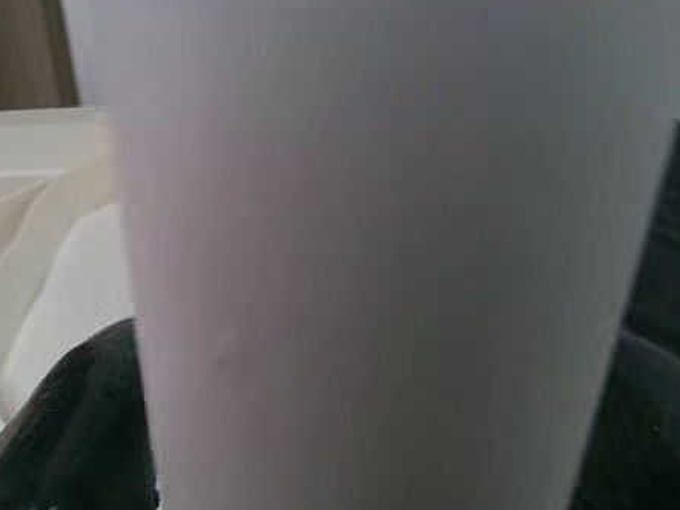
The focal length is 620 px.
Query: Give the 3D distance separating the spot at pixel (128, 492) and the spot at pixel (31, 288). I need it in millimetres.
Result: 246 millimetres
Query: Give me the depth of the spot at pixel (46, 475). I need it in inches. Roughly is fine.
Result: 2 inches
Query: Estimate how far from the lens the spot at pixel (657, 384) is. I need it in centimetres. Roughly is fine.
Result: 7 centimetres
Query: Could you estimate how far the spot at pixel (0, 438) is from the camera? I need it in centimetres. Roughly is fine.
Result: 6 centimetres
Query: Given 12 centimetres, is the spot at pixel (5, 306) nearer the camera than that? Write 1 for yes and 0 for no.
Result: 0
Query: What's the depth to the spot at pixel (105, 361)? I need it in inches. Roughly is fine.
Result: 3 inches
